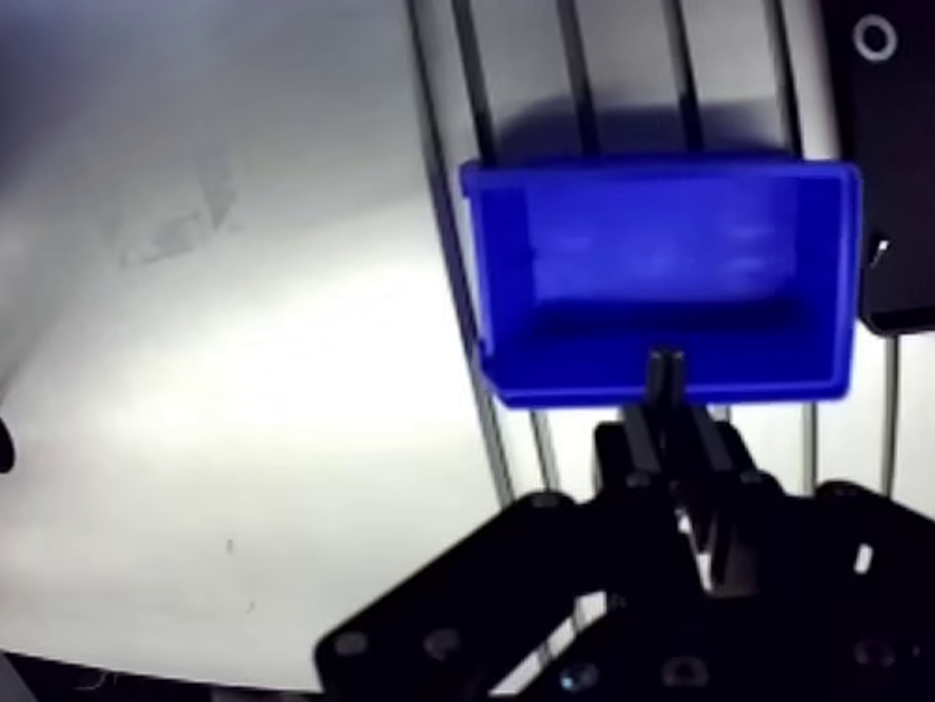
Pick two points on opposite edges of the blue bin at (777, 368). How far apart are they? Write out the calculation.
Actual span ≈ 17.2 cm
Opposite edges: (473, 285), (860, 276)
Apparent span = √((860 - 473)² + (285 - 276)²) = 387 px
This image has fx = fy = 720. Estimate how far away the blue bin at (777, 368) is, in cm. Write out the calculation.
Distance = focal length × actual span / apparent span = 720 × 17.2 / 387 = 32.0 cm
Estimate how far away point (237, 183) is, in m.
0.348
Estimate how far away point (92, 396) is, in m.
0.408
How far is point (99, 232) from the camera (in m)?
0.365
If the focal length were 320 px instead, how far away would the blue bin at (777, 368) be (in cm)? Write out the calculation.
Distance = focal length × actual span / apparent span = 320 × 17.2 / 387 = 14.2 cm
